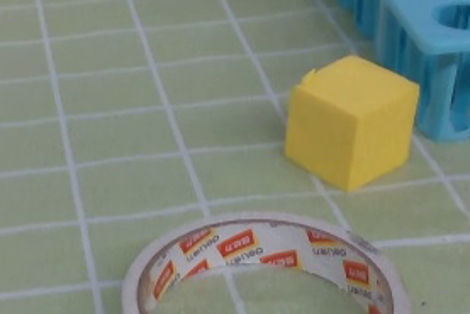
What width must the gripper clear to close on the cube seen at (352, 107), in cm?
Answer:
Approximately 5.7 centimetres.
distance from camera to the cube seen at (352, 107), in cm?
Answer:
I'd say 42.4 centimetres.
